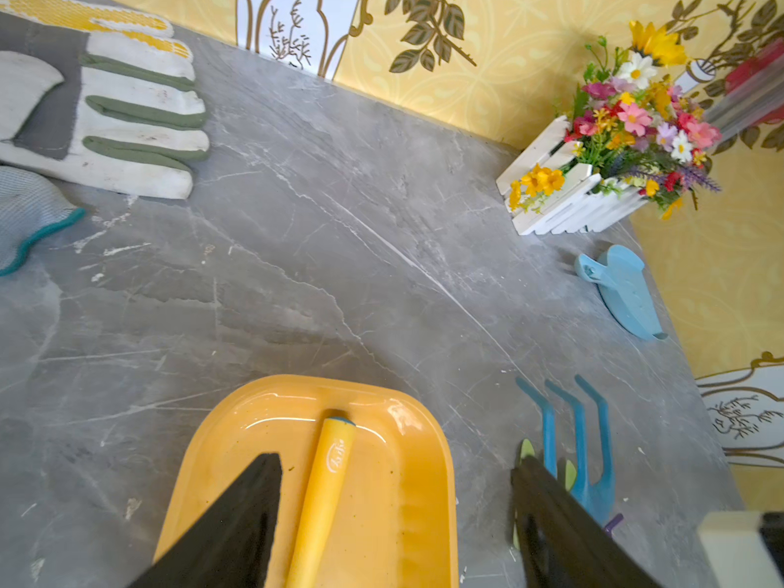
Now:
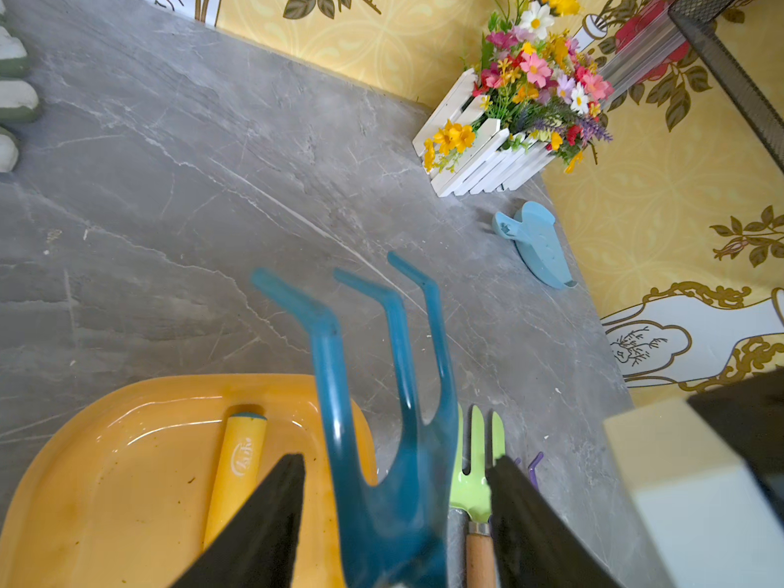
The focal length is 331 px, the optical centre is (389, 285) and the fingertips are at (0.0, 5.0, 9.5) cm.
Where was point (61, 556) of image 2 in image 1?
[197, 510]
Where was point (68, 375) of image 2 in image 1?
[210, 362]
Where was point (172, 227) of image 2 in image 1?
[291, 249]
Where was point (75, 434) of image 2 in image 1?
[223, 411]
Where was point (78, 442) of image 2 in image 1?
[222, 418]
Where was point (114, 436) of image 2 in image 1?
[241, 419]
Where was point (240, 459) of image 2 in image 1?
[333, 458]
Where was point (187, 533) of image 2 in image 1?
[285, 514]
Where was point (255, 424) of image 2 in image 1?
[348, 429]
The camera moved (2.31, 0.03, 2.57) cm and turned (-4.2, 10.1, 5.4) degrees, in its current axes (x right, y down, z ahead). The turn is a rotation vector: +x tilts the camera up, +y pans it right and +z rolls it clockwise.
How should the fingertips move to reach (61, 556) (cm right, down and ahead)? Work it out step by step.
Match in image 1: (197, 510)
Lens distortion: small
With the camera's turn undone = (197, 510) rotated by (4.2, -10.1, -5.4) degrees = (146, 521)
Shift in x = 146 - 61 = 85 px
Pixels from centre = 146 - 389 = -243 px
Depth = (focal length × move right - pixels from centre × move ahead) / shift = (331 × 2.31 - (-243) × 2.57) / 85 = (764.61 - (-624.51)) / 85 = 1389.12 / 85 = 16.3 cm
Right of the camera ≈ -16.2 cm
Down from the camera ≈ 12.5 cm
Offset = (right, down, depth) - fingertips = (-16.2, 12.5, 16.3) - (0.0, 5.0, 9.5) = (-16.2, 7.5, 6.8) cm
Between the fingers? no
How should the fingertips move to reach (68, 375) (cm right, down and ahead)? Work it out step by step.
Match in image 1: (210, 362)
Lens distortion: small
With the camera's turn undone = (210, 362) rotated by (4.2, -10.1, -5.4) degrees = (138, 365)
Shift in x = 138 - 68 = 70 px
Pixels from centre = 138 - 389 = -251 px
Depth = (focal length × move right - pixels from centre × move ahead) / shift = (331 × 2.31 - (-251) × 2.57) / 70 = (764.61 - (-645.07)) / 70 = 1409.68 / 70 = 20.1 cm
Right of the camera ≈ -19.6 cm
Down from the camera ≈ 5.2 cm
Offset = (right, down, depth) - fingertips = (-19.6, 5.2, 20.1) - (0.0, 5.0, 9.5) = (-19.6, 0.2, 10.6) cm
Between the fingers? no
